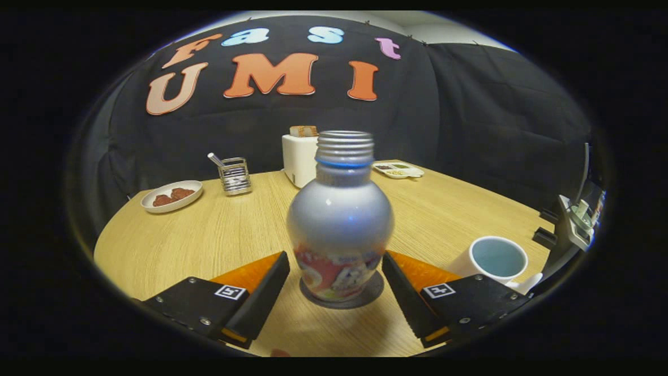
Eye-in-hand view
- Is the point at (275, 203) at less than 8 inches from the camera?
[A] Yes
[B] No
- [B]
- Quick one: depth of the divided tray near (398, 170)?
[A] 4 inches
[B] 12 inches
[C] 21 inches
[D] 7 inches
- [C]
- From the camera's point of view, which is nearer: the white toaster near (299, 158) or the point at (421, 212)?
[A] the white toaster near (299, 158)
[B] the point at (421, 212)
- [B]
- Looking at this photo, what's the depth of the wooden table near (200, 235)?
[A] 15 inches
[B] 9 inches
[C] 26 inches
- [B]
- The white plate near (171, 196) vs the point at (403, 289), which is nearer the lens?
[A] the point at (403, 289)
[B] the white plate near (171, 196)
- [A]
